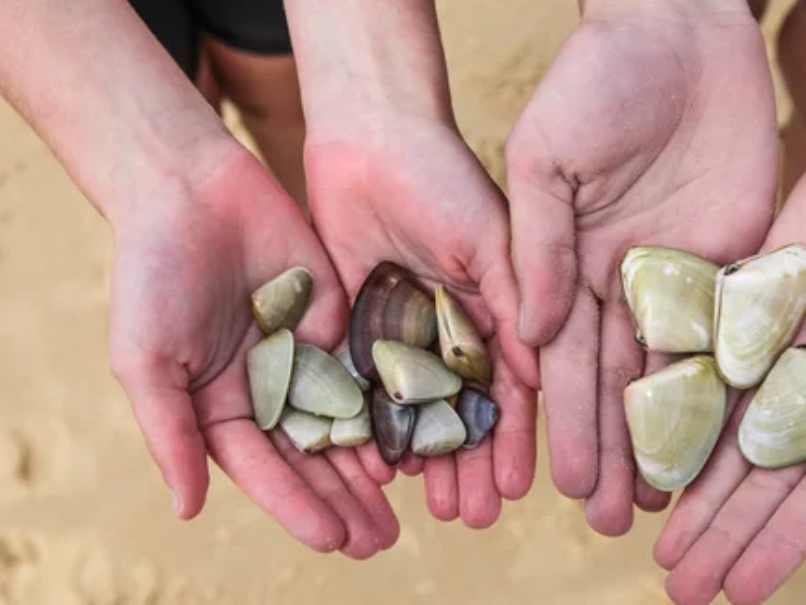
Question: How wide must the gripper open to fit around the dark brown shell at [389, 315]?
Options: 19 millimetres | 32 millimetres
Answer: 32 millimetres

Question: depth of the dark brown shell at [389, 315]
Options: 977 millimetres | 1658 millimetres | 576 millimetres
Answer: 576 millimetres

